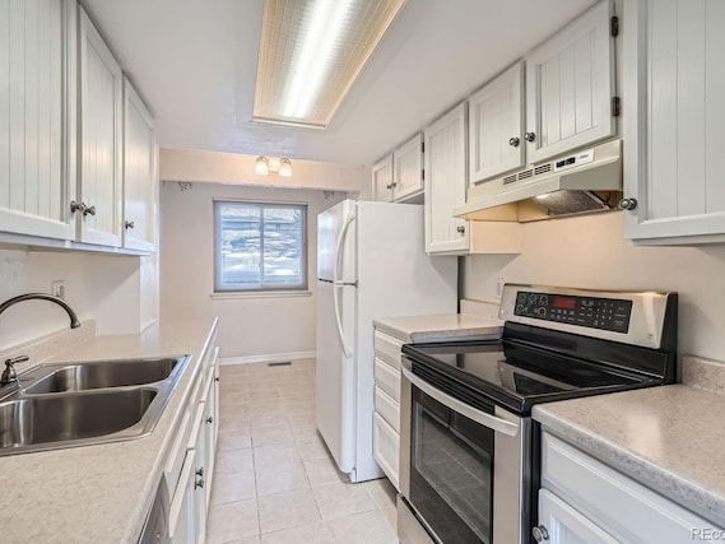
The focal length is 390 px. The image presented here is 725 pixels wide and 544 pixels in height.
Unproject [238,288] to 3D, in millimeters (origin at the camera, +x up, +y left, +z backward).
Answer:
(-207, 1550, -4891)

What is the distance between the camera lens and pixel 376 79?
69.7 inches

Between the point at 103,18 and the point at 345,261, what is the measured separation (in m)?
1.49

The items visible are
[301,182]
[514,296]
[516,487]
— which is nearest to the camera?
[516,487]

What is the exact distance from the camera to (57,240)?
43.3 inches

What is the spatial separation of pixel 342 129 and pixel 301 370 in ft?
9.96

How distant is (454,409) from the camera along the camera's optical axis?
1.37 metres

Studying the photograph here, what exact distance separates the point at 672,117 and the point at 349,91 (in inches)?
51.6

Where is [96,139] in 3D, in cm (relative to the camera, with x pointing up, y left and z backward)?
(47, 95, -139)

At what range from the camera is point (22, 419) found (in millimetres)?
1174

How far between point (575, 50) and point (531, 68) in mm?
200

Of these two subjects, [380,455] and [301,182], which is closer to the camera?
[380,455]

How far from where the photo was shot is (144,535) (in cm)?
70

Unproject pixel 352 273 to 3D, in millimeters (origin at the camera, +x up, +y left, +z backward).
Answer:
(-7, 59, -2254)

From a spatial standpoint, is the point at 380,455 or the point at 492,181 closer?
the point at 492,181

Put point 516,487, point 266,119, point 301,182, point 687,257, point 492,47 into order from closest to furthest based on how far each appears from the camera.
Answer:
point 516,487 < point 687,257 < point 492,47 < point 266,119 < point 301,182

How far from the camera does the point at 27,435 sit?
1.18 m

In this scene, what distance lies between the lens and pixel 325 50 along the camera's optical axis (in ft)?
5.26

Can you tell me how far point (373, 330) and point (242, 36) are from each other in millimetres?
1554

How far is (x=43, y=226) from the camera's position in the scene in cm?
100

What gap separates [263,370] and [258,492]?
2.49 metres

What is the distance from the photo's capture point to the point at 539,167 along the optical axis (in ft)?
4.78

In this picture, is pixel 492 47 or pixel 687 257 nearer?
pixel 687 257
